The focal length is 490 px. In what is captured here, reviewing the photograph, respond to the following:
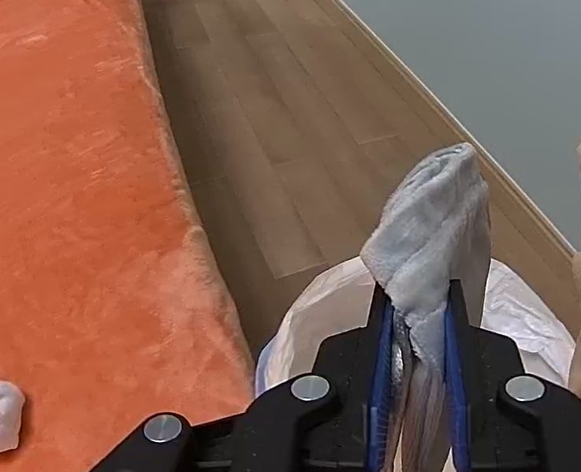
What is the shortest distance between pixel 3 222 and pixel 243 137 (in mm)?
857

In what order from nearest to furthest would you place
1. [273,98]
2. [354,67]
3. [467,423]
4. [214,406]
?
[467,423], [214,406], [273,98], [354,67]

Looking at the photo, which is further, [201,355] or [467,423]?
[201,355]

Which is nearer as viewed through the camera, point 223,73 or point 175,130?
point 175,130

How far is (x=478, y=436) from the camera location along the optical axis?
6.8 cm

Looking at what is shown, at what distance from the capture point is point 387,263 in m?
0.109

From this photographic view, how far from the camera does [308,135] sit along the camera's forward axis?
1262mm

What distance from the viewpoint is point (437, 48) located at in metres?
1.212

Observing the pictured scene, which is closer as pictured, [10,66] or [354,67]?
[10,66]

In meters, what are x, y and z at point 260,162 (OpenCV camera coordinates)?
(-0.076, -0.177, 1.190)

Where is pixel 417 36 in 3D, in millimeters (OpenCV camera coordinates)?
(350, -572, 1277)

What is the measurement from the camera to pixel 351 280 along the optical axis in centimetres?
39.8

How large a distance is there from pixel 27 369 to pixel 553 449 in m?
0.403

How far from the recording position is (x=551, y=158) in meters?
0.970

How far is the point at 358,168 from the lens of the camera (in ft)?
3.940

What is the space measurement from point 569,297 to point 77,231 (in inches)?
39.25

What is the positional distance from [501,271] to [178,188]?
33.1 cm

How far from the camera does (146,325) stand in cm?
39.0

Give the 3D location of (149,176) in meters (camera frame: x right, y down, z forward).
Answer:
(-0.151, -0.057, 0.497)

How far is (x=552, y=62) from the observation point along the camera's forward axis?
0.873 m

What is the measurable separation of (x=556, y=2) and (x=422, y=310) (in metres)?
0.990

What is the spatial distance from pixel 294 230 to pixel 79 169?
63.4 cm

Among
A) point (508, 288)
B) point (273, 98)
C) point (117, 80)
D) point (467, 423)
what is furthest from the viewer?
point (273, 98)
